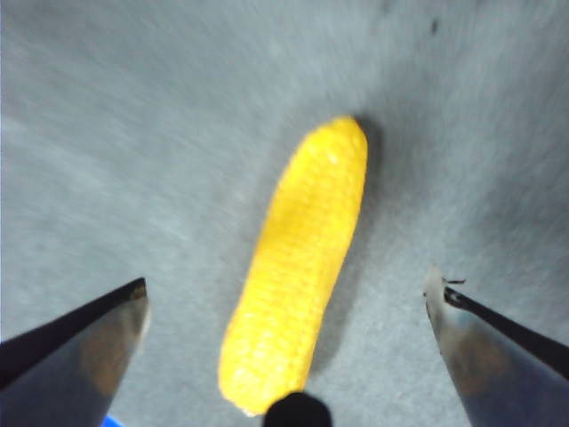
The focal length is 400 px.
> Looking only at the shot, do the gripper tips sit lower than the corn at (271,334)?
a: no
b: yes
a
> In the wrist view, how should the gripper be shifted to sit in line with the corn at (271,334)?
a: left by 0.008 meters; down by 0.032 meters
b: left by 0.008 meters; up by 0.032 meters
a
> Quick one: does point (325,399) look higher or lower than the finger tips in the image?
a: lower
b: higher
a
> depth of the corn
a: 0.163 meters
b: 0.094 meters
a
